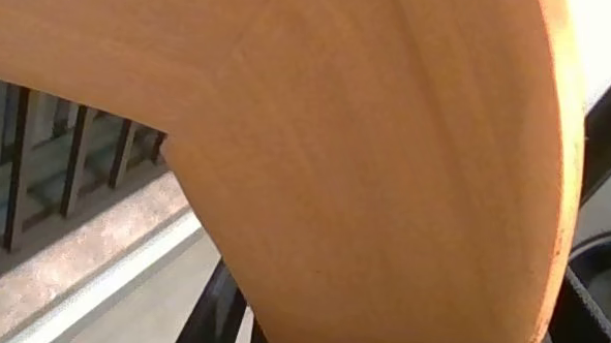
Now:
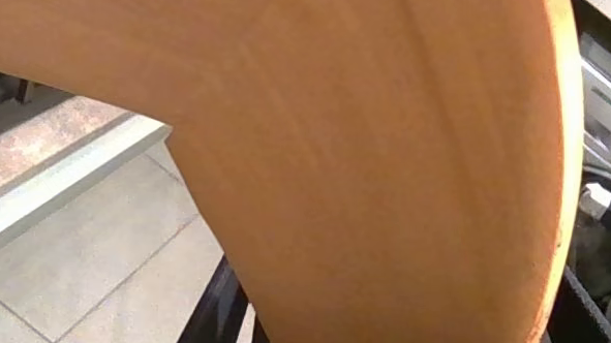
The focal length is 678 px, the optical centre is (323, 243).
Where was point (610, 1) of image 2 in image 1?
out of view
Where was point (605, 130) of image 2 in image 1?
out of view
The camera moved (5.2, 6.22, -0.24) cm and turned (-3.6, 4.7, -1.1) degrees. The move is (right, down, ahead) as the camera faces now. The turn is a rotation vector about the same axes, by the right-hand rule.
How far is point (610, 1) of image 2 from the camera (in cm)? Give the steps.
Match in image 1: out of view, so can't triangulate
Depth: about 125.3 cm
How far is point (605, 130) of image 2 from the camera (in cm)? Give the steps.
Match in image 1: out of view, so can't triangulate
Depth: about 126.7 cm
